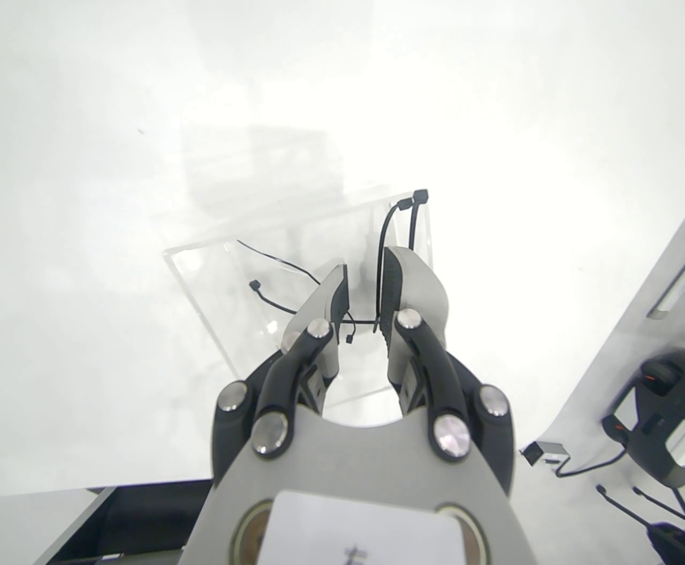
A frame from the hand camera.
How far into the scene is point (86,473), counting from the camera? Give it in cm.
16.3
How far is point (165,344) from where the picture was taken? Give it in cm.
13.9
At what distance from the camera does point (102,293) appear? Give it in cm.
12.3
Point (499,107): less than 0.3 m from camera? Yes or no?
yes
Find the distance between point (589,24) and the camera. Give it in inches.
4.6
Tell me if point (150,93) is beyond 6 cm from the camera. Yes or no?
yes
